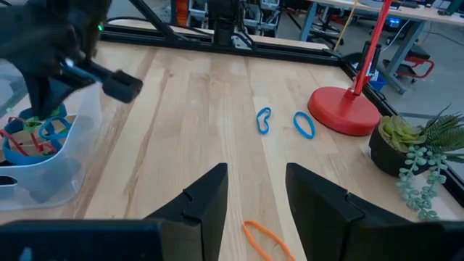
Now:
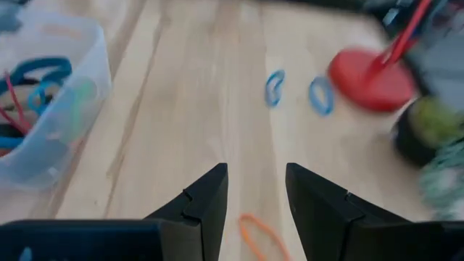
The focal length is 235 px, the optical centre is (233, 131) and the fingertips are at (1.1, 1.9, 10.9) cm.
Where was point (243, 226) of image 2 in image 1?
[248, 232]
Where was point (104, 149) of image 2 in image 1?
[120, 172]
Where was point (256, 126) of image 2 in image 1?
[250, 150]
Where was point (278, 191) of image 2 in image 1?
[275, 202]
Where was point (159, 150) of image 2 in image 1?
[168, 172]
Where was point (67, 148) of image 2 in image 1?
[81, 165]
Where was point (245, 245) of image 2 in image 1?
[251, 248]
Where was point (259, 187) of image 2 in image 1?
[258, 198]
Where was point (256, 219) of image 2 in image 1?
[258, 224]
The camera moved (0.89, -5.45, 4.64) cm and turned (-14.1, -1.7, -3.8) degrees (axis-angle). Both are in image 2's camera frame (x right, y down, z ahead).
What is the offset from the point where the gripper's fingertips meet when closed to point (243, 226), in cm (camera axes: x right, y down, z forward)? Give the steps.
In image 1: (248, 232)
Lens distortion: small
Corrected for the turn = (248, 232) rotated by (14.1, 1.7, 3.8) degrees = (249, 170)
Disparity in y = 170 − 226 = -56 px
Pixels from centre = 170 − 131 = 39 px
Depth = (focal length × move down − pixels from centre × move ahead) / disparity = (235 × (-5.45) − 39 × 4.64) / (-56) = (-1280.75 − 180.96) / (-56) = -1461.71 / (-56) = 26.1 cm
Right of the camera ≈ 1.2 cm
Down from the camera ≈ 10.7 cm
From the fingertips = (right, down, depth) − fingertips = (1.2, 10.7, 26.1) − (1.1, 1.9, 10.9) = (0.1, 8.8, 15.2) cm
Between the fingers? no
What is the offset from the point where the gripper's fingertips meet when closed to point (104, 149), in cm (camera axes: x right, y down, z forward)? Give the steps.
In image 1: (120, 172)
Lens distortion: small
Corrected for the turn = (120, 172) rotated by (14.1, 1.7, 3.8) degrees = (129, 106)
Disparity in y = 106 − 149 = -43 px
Pixels from centre = 106 − 131 = -25 px
Depth = (focal length × move down − pixels from centre × move ahead) / disparity = (235 × (-5.45) − (-25) × 4.64) / (-43) = (-1280.75 − (-116)) / (-43) = -1164.75 / (-43) = 27.1 cm
Right of the camera = (x − centre x) × depth / focal length = (104 − 233) × 27.1 / 235 = -14.9 cm
Down from the camera = (y − centre y) × depth / focal length = (149 − 131) × 27.1 / 235 = 2.1 cm
From the fingertips = (right, down, depth) − fingertips = (-14.9, 2.1, 27.1) − (1.1, 1.9, 10.9) = (-16.0, 0.2, 16.2) cm
Between the fingers? no
